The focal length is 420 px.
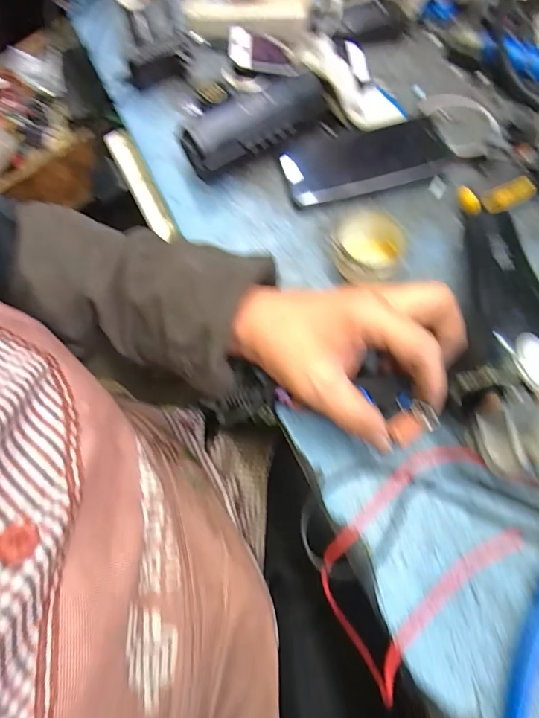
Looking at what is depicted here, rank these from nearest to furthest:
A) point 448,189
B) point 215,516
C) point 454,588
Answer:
1. point 454,588
2. point 215,516
3. point 448,189

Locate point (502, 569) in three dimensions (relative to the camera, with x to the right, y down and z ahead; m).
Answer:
(0.151, 0.133, 0.277)

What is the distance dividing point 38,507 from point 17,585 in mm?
33

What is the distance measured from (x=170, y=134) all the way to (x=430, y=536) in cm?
44.9

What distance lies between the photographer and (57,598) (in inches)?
8.24

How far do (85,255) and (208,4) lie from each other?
0.416 m

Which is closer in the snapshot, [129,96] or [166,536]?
[166,536]

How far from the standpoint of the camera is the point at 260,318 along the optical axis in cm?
27.8

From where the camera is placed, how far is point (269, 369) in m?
0.287

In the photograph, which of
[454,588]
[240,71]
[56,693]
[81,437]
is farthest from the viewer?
[240,71]

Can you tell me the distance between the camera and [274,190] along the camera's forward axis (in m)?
0.409

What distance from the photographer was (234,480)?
17.24 inches

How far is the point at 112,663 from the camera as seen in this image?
23.3 cm

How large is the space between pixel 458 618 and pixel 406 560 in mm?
42

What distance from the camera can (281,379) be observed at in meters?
0.281

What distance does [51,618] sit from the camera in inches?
8.06

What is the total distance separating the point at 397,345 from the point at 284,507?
22.5 centimetres

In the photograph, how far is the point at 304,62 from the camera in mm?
414

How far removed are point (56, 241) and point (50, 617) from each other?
0.238 meters

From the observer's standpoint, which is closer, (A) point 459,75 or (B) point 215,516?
(B) point 215,516

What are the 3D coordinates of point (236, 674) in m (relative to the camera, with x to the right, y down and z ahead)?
(-0.021, 0.216, 0.320)

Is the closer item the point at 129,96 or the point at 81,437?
the point at 81,437

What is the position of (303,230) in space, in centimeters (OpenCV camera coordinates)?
(3.4, -12.4, 38.6)
